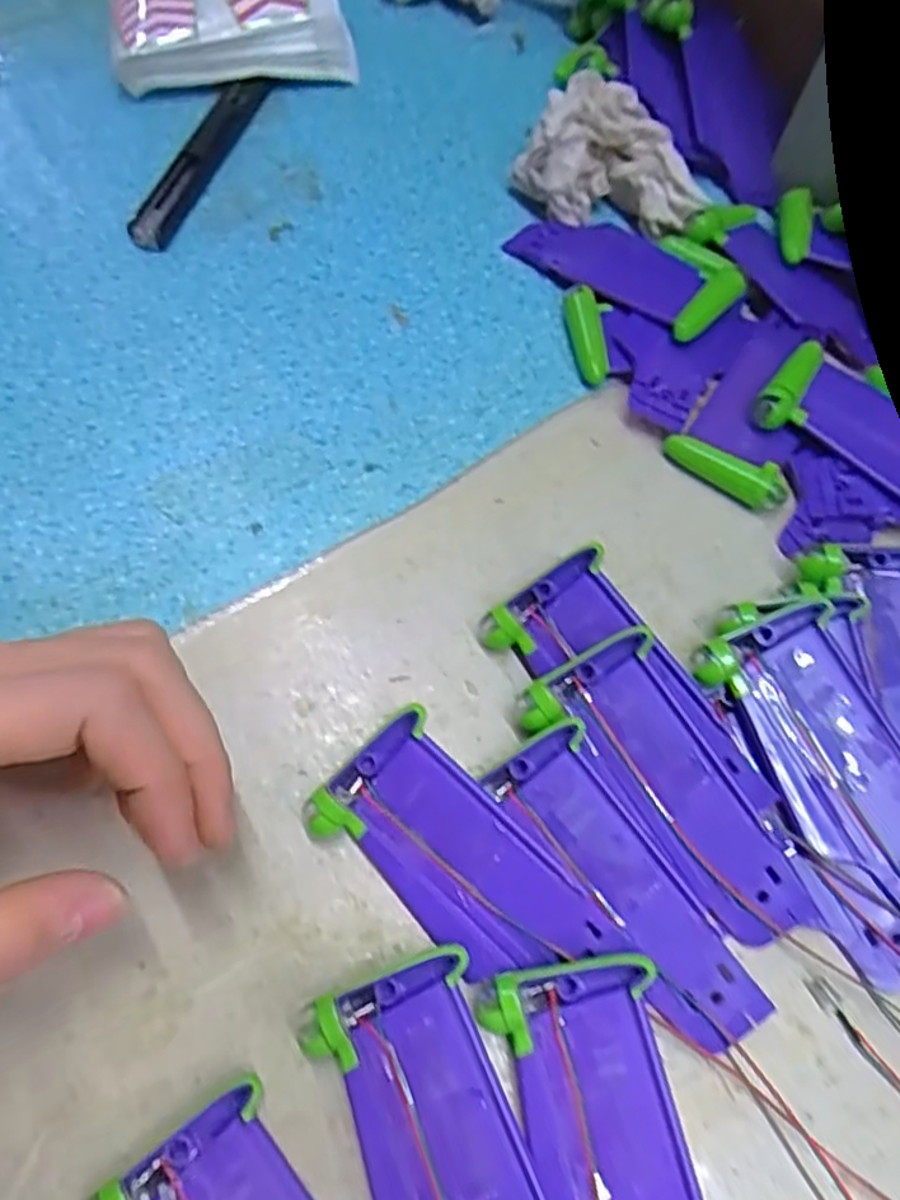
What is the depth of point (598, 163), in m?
0.294
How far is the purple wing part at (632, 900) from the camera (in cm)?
20.6
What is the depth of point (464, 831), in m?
0.198
